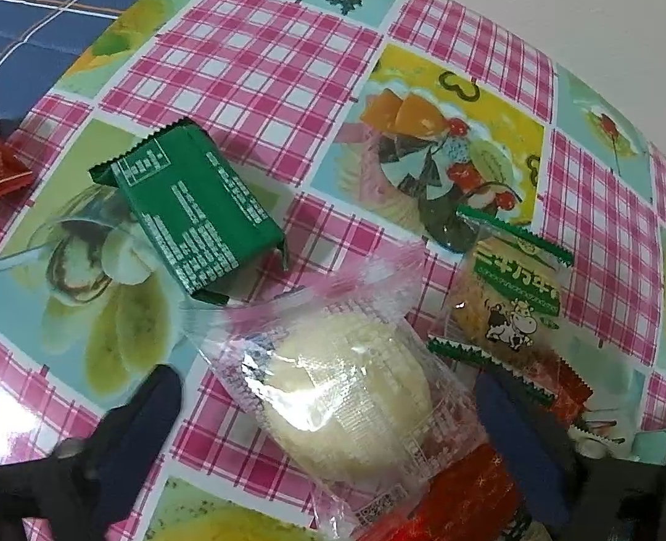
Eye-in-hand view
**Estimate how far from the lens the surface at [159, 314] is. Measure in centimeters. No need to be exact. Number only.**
14

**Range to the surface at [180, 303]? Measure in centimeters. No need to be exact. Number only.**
14

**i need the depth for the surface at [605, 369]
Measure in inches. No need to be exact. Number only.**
7

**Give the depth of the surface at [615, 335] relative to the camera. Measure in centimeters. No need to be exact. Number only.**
18

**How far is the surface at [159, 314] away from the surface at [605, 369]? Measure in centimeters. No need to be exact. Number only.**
23

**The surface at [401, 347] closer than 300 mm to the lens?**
yes

